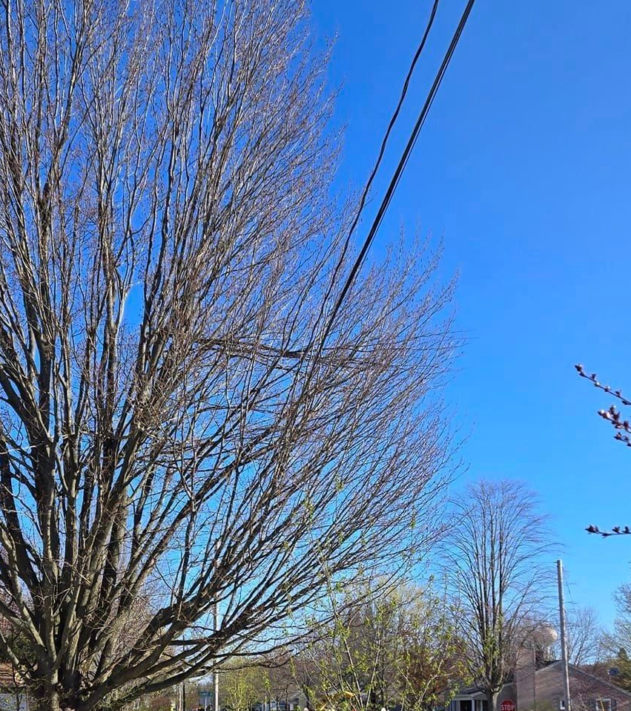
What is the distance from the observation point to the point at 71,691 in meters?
15.9

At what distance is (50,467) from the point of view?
581 inches

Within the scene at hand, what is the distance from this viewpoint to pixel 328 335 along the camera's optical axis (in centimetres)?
1354

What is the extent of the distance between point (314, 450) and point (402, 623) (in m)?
4.32

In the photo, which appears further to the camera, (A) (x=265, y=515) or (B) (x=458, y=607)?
(A) (x=265, y=515)

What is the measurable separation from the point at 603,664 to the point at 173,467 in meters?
64.8

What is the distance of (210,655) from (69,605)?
8.19ft

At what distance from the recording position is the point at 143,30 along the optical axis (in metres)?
14.7

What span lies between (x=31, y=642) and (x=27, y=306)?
5.53 meters

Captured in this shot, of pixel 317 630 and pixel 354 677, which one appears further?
pixel 317 630

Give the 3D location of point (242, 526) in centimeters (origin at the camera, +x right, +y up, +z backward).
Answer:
(-110, -257, -1430)

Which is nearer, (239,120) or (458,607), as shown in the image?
(458,607)

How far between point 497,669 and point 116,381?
4462 cm

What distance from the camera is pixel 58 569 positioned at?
48.6ft

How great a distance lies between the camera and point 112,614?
615 inches

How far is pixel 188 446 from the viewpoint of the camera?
13671 millimetres

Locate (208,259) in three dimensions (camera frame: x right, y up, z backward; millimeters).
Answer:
(-1575, 1391, -14246)

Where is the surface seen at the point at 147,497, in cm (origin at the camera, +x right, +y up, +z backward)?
(-266, -225, -1504)

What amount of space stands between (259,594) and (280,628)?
92cm

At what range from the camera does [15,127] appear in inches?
548

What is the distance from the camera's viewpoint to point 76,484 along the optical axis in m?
14.8
